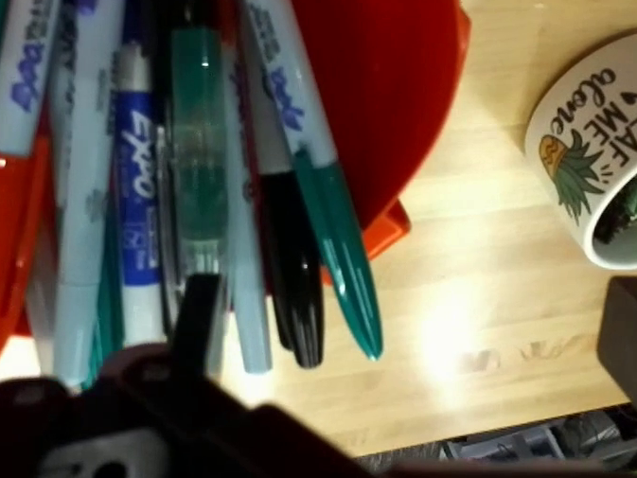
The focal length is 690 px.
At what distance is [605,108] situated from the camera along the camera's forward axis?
250mm

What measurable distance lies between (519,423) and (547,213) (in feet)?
0.879

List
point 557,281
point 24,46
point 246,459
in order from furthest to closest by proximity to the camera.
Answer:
point 557,281 → point 24,46 → point 246,459

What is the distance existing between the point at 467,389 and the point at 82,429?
0.402m

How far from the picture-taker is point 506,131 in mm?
288

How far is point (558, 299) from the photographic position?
41.6cm

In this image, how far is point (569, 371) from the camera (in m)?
0.503

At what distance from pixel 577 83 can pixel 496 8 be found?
4.7 cm

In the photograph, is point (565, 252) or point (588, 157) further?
point (565, 252)

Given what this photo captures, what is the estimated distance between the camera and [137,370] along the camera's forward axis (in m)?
0.111

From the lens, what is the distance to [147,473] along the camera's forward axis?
0.112 metres

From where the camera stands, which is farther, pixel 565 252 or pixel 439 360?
pixel 439 360

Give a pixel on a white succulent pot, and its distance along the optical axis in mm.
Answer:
(589, 99), 256 mm

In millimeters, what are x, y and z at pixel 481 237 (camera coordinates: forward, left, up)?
(342, -79, 1)

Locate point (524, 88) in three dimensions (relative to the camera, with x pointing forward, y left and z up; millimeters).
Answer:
(273, -80, 59)

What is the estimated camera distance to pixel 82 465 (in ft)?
0.352

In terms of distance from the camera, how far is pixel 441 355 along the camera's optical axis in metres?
0.429

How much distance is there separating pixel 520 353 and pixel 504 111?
22.6 cm
